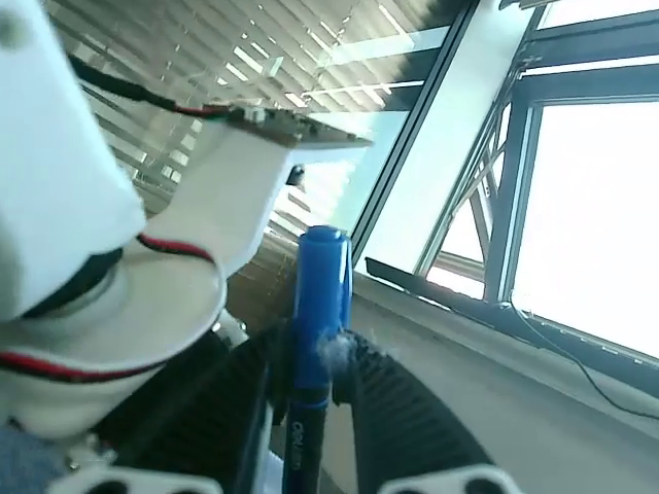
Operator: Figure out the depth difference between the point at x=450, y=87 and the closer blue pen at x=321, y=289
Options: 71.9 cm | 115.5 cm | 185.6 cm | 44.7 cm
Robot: 71.9 cm
